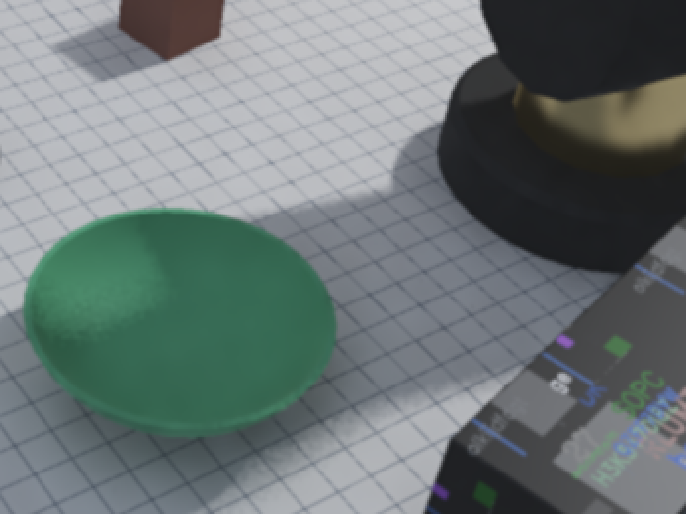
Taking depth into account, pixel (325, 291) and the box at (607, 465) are 17 centimetres apart.
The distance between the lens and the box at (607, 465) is 40 centimetres.
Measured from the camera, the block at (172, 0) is 68 centimetres away.
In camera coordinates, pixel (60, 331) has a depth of 52 centimetres.
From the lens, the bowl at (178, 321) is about 55 centimetres away.
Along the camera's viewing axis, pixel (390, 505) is 51 centimetres out.
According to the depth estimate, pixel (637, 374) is 43 centimetres from the camera.
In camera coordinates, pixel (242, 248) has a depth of 56 centimetres.
